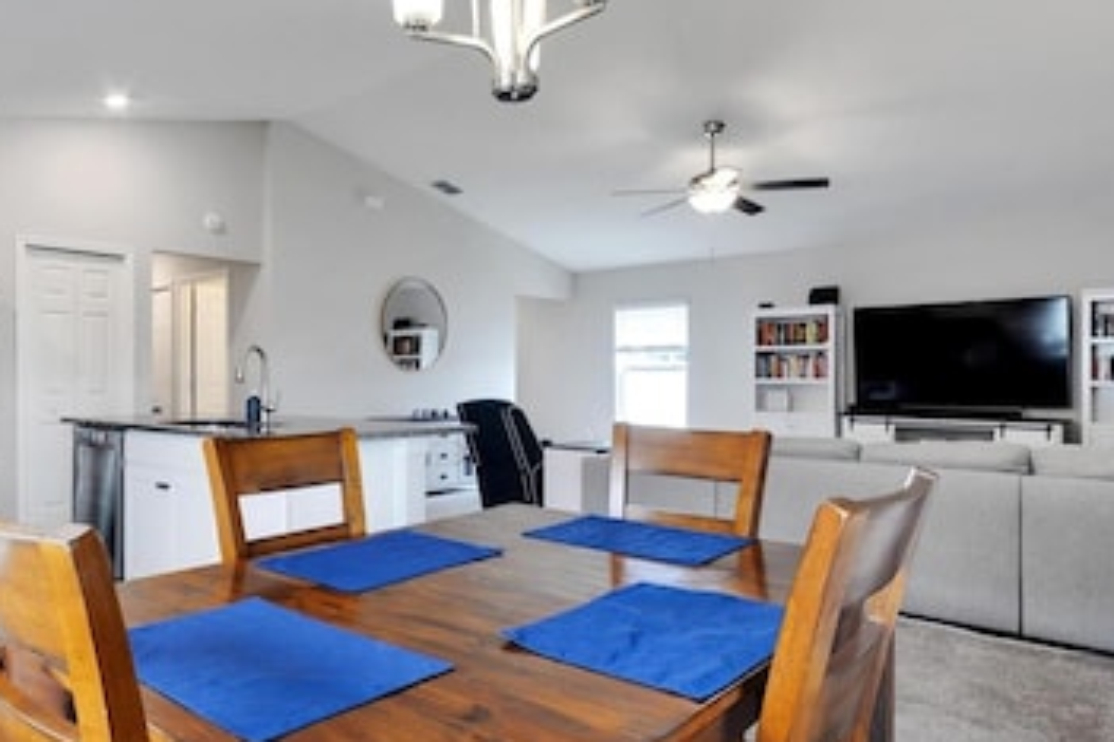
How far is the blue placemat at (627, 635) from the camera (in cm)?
122.4
